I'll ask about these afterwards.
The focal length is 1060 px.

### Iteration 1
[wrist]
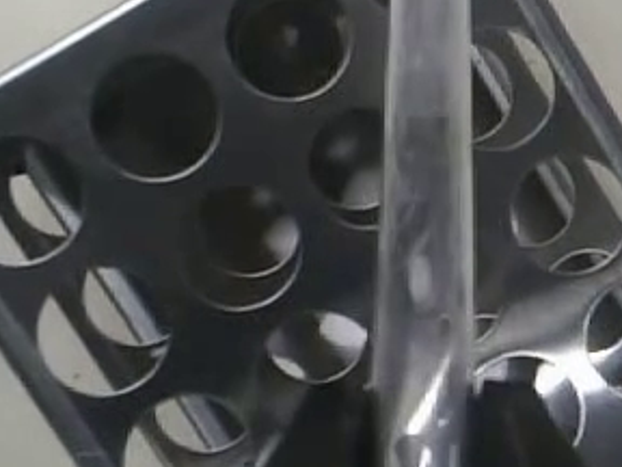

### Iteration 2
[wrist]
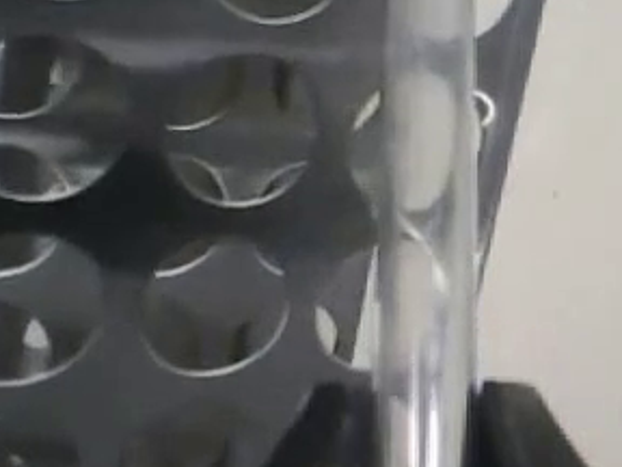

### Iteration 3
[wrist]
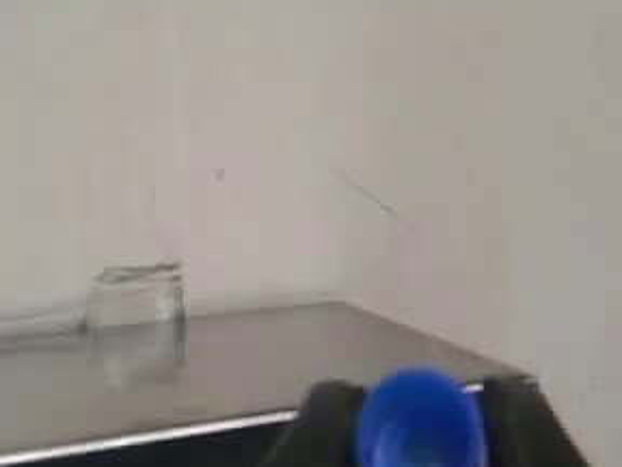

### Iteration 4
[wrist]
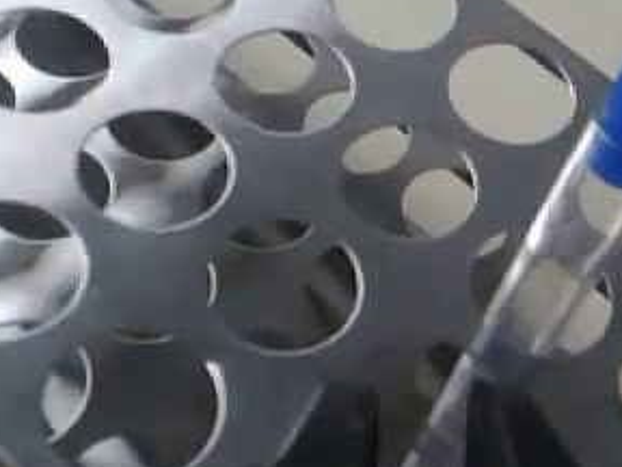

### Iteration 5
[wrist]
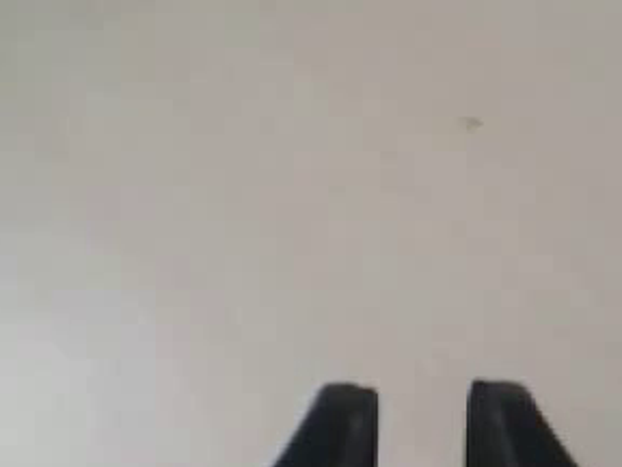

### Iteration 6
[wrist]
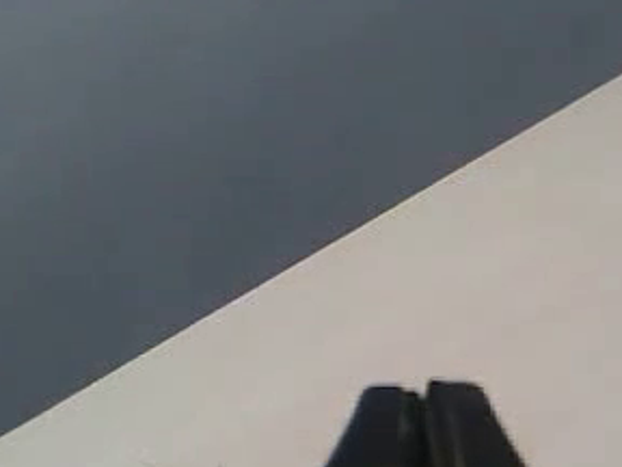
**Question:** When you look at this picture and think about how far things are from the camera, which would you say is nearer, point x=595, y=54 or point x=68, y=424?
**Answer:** point x=68, y=424

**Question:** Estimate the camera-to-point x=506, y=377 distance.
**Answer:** approx. 49.0 cm

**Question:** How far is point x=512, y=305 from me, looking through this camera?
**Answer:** approx. 53.5 cm

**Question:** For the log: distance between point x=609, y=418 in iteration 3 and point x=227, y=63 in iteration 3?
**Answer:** approx. 12.7 cm

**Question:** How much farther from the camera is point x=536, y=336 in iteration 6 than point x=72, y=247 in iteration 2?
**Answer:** 35.9 cm

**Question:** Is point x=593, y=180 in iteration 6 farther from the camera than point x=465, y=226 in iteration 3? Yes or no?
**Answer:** yes

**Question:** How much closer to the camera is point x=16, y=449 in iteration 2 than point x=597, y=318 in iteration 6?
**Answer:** 33.7 cm

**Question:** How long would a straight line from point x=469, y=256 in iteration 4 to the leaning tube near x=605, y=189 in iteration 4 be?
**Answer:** approx. 2.5 cm

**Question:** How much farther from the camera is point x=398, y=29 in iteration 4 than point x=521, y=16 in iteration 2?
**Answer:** 14.5 cm

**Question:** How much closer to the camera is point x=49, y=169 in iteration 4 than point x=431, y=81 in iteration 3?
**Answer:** 8.7 cm

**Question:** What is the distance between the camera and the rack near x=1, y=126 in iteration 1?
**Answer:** approx. 18.0 cm

